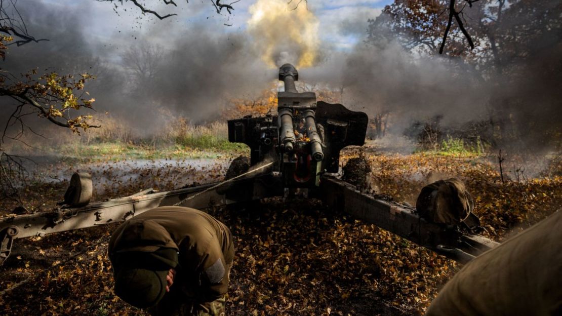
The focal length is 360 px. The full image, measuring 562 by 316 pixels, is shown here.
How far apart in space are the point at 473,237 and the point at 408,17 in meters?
14.5

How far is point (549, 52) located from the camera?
10.1 metres

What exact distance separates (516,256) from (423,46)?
1616 cm

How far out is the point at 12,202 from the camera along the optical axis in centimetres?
805

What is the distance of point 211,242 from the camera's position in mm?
2482

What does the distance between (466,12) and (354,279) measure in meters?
12.9

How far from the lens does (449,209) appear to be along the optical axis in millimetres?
3436

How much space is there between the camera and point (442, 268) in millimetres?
4820

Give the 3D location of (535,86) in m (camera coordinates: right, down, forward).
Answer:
(7.13, -2.01, 10.13)

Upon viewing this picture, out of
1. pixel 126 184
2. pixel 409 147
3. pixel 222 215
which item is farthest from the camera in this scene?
pixel 409 147

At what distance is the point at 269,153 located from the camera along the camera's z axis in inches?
284

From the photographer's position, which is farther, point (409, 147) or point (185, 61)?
point (409, 147)

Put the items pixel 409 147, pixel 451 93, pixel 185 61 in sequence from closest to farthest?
pixel 451 93
pixel 185 61
pixel 409 147

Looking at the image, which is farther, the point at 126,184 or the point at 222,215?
the point at 126,184

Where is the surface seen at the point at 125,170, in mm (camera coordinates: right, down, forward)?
(-4701, 375, 10914)

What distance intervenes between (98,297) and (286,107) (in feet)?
13.4

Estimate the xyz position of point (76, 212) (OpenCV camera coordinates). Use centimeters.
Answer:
(-244, 66, 432)

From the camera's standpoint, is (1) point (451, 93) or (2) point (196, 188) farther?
(1) point (451, 93)

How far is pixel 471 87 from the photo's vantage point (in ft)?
38.5

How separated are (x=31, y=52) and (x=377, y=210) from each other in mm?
13681

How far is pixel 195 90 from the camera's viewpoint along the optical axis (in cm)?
1452

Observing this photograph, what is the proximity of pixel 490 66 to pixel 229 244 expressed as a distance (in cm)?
1257

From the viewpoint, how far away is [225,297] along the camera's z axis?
2.82 metres
